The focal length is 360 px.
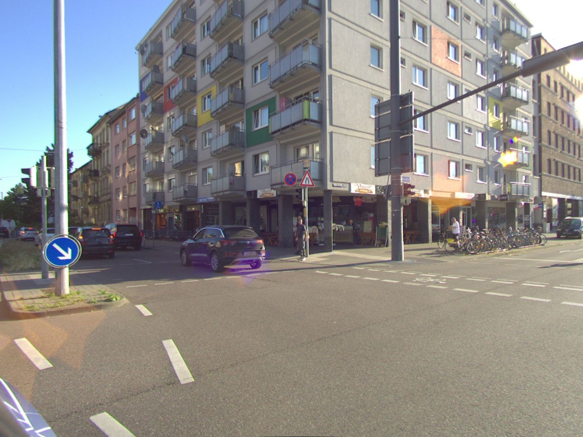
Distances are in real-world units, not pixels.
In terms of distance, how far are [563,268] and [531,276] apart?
2723 mm

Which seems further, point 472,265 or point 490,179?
point 490,179

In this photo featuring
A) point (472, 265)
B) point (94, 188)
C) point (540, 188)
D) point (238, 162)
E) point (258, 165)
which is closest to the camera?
point (472, 265)

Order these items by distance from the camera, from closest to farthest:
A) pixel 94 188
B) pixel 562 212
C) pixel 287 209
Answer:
pixel 287 209 → pixel 562 212 → pixel 94 188

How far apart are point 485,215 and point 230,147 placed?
2129 cm

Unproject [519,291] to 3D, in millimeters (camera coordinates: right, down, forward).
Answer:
(4982, 1559, 7803)

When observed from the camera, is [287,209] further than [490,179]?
No

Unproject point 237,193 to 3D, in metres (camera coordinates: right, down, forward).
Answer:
(-3.50, -1.59, 23.72)

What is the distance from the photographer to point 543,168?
125ft

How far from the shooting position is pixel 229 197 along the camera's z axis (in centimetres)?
2482

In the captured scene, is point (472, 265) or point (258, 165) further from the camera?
point (258, 165)

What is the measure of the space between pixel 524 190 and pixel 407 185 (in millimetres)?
24071

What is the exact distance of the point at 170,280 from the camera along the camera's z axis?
10.8 metres

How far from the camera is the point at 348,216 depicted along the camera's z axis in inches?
1171

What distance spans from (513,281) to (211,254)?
29.9 feet

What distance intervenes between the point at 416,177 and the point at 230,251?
1525cm

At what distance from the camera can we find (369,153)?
65.7 ft

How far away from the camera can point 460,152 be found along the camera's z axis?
26.6 m

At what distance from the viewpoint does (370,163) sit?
20.0m

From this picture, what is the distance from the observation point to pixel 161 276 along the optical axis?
1175 centimetres

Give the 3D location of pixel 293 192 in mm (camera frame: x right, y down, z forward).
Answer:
(92, -1383, 20121)

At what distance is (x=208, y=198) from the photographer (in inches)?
1105

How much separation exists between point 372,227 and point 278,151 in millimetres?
8681
